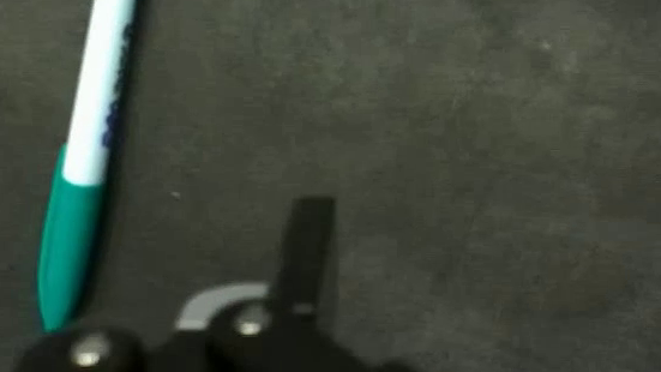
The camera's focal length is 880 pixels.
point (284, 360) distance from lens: 11 cm.
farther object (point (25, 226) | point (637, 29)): Point (25, 226).
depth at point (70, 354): 11 cm.
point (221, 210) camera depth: 25 cm.
